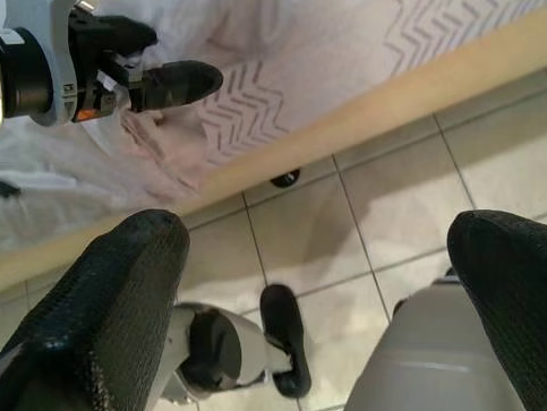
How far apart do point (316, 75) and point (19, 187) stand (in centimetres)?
34.3

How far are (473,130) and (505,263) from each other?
713 mm

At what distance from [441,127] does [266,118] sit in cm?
36.3

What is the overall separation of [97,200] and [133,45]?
10.33 inches

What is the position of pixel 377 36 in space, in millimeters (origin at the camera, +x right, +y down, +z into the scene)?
(106, -171, 455)

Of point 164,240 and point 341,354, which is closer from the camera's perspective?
point 164,240

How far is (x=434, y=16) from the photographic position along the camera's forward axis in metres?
0.449

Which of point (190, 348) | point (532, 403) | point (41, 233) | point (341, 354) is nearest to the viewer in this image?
point (532, 403)

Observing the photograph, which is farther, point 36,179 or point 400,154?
point 400,154

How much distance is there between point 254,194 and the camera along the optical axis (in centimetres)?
84.0

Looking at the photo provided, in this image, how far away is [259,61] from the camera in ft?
1.453

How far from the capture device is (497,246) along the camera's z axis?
0.083 metres

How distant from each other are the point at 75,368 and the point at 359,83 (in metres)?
0.489

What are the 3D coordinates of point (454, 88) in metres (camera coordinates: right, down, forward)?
(0.237, -0.152, 0.583)

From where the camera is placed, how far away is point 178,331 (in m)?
0.421

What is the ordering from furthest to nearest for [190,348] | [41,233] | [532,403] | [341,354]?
[341,354]
[41,233]
[190,348]
[532,403]

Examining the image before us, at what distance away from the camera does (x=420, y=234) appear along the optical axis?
0.723 meters

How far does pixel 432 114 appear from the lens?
751 millimetres

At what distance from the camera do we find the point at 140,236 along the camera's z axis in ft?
0.273

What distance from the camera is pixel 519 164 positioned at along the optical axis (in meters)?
0.688

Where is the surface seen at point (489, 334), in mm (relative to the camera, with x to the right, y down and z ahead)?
(42, 25, 88)

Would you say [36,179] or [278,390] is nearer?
[36,179]

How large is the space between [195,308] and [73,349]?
1.349 ft
